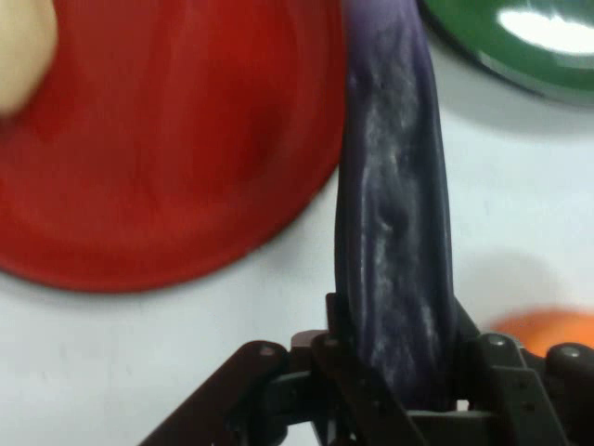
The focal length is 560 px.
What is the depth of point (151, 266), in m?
0.277
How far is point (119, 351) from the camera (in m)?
0.299
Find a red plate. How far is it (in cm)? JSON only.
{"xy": [180, 129], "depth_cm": 29.5}
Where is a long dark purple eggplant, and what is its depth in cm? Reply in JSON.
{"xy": [393, 214], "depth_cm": 15.5}
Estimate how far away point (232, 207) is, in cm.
29.2
